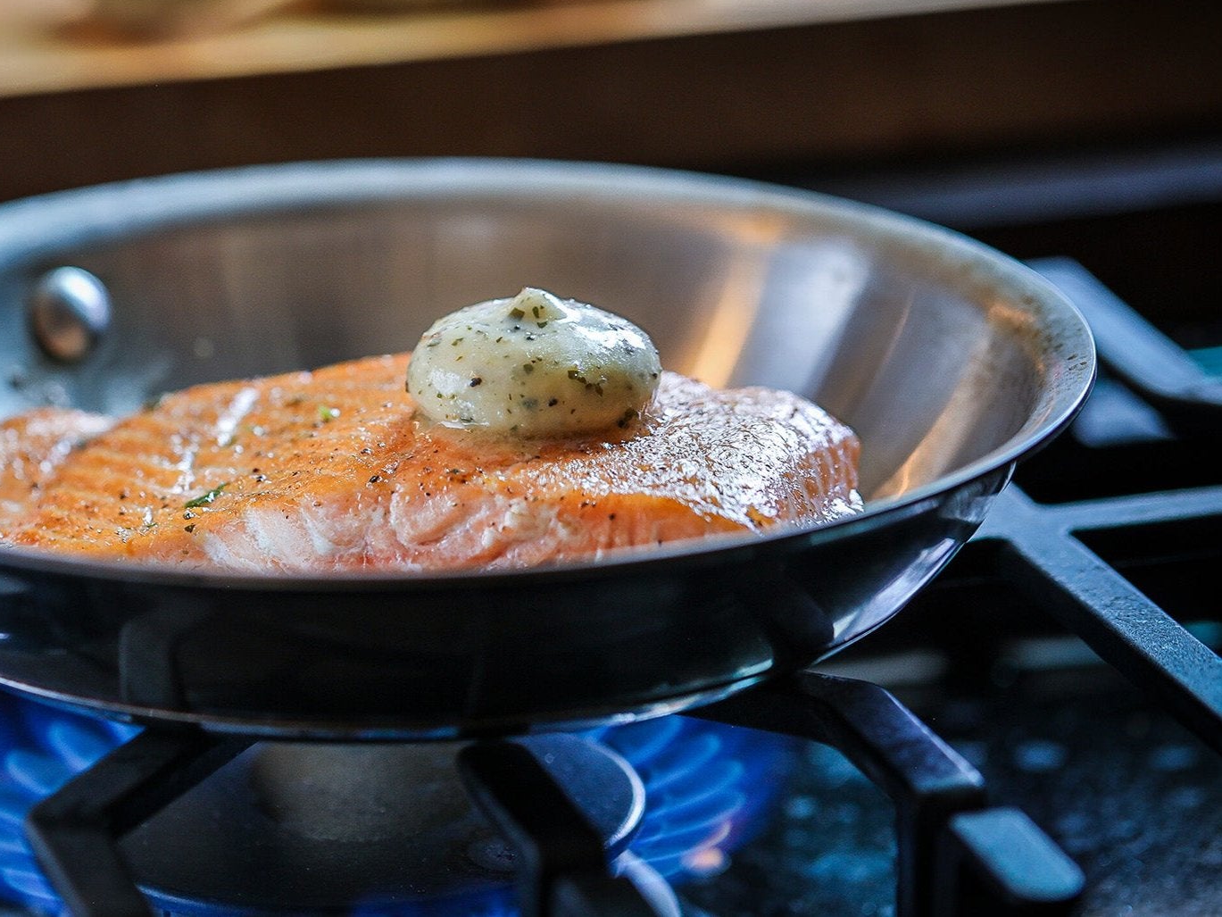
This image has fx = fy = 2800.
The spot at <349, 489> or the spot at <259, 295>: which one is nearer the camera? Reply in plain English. Comparing the spot at <349, 489> and the spot at <259, 295>, the smaller distance from the camera belongs to the spot at <349, 489>.
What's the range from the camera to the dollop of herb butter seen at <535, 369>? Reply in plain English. The z-distance from the camera to the dollop of herb butter seen at <535, 369> is 404 mm.
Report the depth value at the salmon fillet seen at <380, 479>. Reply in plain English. Seen from the camera, the salmon fillet seen at <380, 479> lies at a depth of 405 mm.
